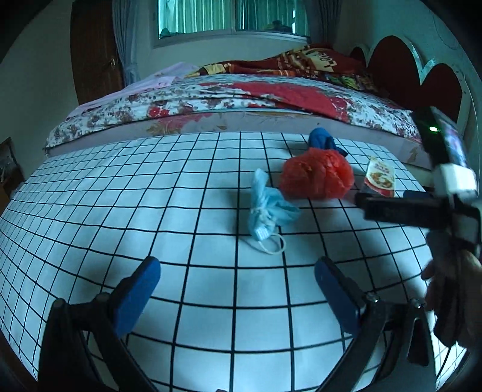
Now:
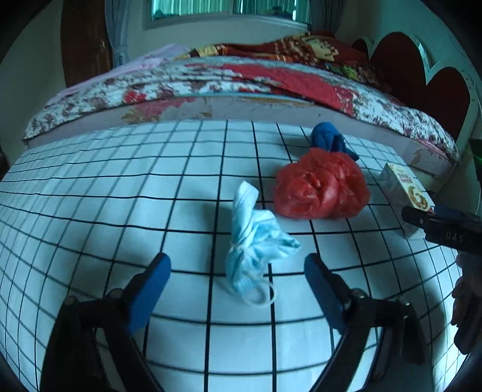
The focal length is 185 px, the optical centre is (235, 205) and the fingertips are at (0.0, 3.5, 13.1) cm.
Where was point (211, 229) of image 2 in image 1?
[235, 206]
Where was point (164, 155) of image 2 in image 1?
[192, 158]
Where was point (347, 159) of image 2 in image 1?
[337, 154]
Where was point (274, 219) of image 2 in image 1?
[281, 194]
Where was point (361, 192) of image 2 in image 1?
[346, 177]
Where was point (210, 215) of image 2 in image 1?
[233, 197]
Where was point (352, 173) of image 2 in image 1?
[338, 163]
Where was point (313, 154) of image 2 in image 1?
[308, 151]
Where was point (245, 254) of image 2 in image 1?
[262, 212]
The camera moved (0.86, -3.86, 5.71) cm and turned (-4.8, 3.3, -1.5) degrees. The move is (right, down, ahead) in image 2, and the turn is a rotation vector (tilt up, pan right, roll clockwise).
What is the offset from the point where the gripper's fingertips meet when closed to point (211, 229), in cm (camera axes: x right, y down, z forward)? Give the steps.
Same point in image 1: (235, 206)
Lens distortion: small
With the camera's turn undone = (235, 206) rotated by (4.8, -3.3, 1.5) degrees = (224, 190)
Disparity in y = 190 - 229 = -39 px
Pixels from centre = 190 - 205 = -15 px
Depth = (focal length * move down - pixels from centre * move ahead) / disparity = (185 * (-3.86) - (-15) * 5.71) / (-39) = (-714.1 - (-85.65)) / (-39) = -628.45 / (-39) = 16.1 cm
Right of the camera = (x - centre x) * depth / focal length = (211 - 235) * 16.1 / 185 = -2.1 cm
Down from the camera = (y - centre y) * depth / focal length = (229 - 205) * 16.1 / 185 = 2.1 cm
Offset = (right, down, depth) - fingertips = (-2.1, 2.1, 16.1) - (0.0, 3.5, 13.1) = (-2.1, -1.4, 3.0) cm
Would closing now pinch that exact spot? no
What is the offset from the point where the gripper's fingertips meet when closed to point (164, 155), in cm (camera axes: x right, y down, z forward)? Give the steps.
Same point in image 1: (192, 158)
Lens distortion: too large to triangulate
Estimated depth ~ 23.5 cm
Right of the camera ~ -9.7 cm
Down from the camera ~ -6.9 cm
Offset = (right, down, depth) - fingertips = (-9.7, -6.9, 23.5) - (0.0, 3.5, 13.1) = (-9.7, -10.4, 10.4) cm
Would closing now pinch that exact spot? no
